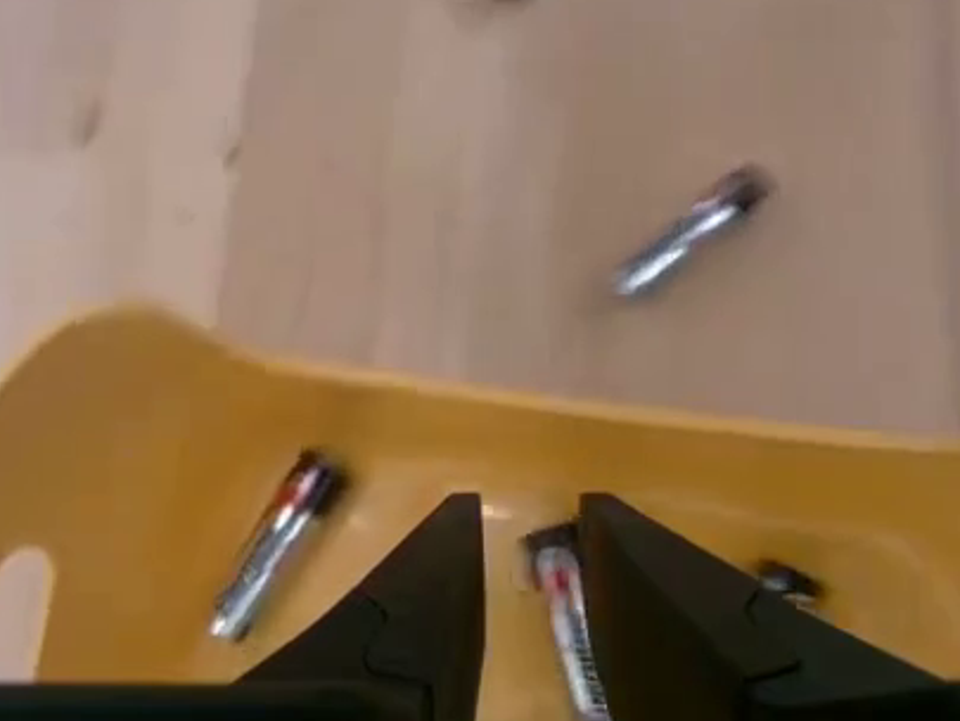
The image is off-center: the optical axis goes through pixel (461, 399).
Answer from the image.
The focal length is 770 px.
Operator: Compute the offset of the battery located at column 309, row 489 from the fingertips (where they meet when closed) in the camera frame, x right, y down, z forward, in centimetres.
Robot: (-5.0, 0.4, 9.0)
